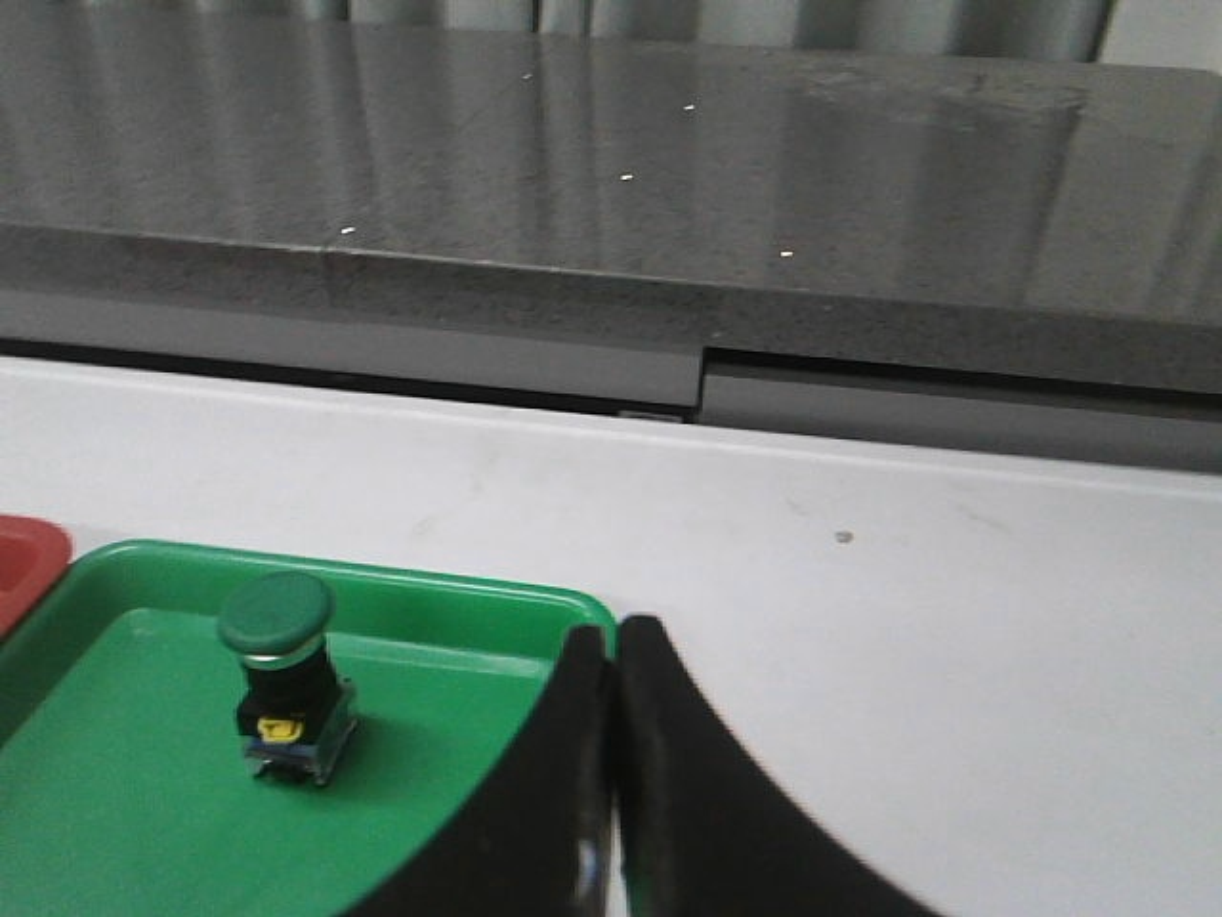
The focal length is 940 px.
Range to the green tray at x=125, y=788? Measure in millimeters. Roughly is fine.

355

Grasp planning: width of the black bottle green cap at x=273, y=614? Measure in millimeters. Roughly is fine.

37

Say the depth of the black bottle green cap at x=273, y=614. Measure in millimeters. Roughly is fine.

324

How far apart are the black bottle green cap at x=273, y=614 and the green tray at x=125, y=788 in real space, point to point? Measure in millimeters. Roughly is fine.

101

